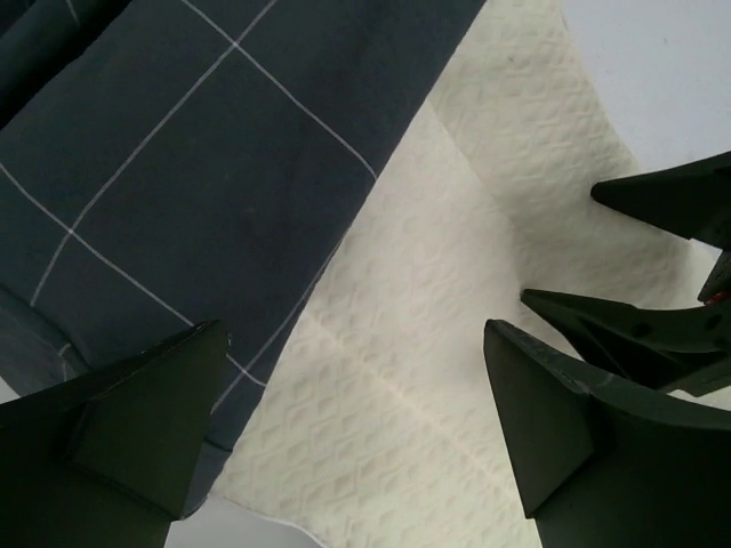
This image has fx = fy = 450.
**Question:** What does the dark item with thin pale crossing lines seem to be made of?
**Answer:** Woven fabric

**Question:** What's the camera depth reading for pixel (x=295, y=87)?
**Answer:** 6 in

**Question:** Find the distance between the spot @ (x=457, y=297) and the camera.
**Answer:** 10 in

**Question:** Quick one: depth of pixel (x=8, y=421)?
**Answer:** 3 in

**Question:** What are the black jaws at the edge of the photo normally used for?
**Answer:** They are used to grip and pick up objects.

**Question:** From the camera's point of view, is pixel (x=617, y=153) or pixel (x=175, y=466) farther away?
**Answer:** Pixel (x=617, y=153)

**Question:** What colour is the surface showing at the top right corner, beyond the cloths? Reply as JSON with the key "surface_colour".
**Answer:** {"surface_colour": "white"}

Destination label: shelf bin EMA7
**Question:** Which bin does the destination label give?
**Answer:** Bin EMA7

